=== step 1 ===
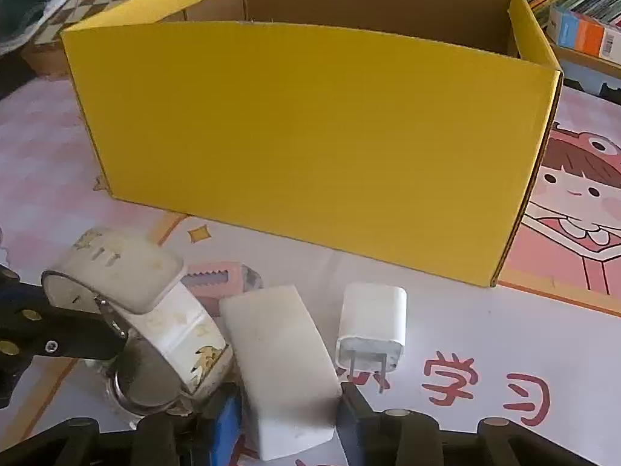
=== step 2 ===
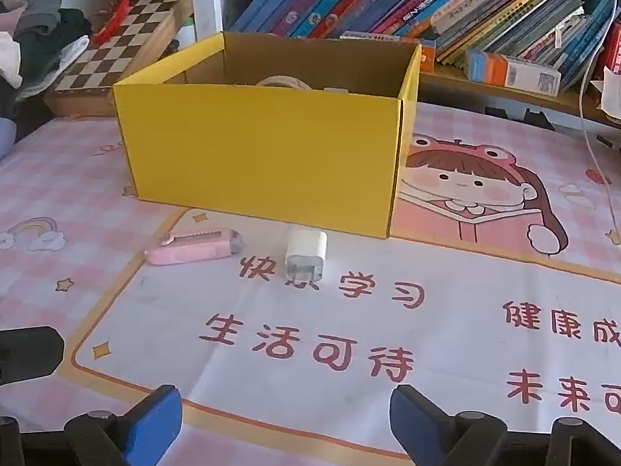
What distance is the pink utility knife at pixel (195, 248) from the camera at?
33.5 cm
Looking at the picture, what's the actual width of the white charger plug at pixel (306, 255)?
2.8 cm
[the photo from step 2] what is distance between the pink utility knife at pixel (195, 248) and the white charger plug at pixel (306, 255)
8.7 cm
